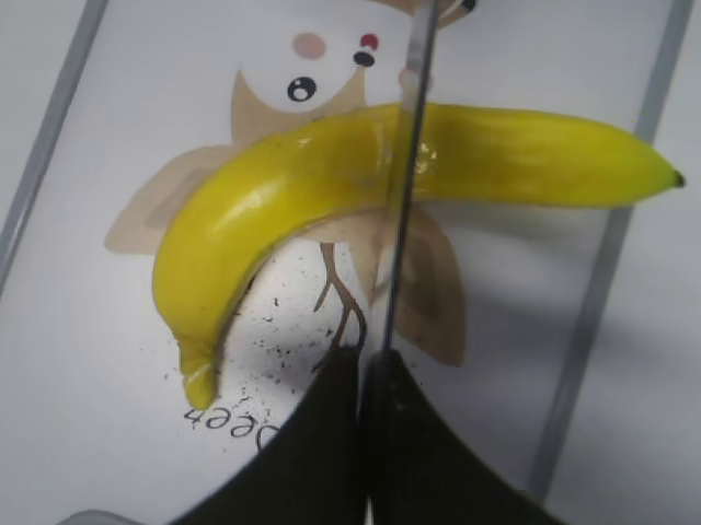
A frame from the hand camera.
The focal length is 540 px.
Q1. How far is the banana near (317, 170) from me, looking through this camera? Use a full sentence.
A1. From the lens, the banana near (317, 170) is about 174 millimetres away.

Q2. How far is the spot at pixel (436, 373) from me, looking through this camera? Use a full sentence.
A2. From the lens, the spot at pixel (436, 373) is about 203 millimetres away.

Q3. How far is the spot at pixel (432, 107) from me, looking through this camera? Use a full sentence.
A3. From the lens, the spot at pixel (432, 107) is about 178 millimetres away.

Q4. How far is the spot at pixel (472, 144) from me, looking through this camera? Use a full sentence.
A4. From the lens, the spot at pixel (472, 144) is about 174 millimetres away.

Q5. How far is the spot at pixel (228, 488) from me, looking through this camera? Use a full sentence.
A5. From the lens, the spot at pixel (228, 488) is about 68 millimetres away.

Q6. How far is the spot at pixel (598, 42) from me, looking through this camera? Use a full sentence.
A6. From the lens, the spot at pixel (598, 42) is about 208 millimetres away.

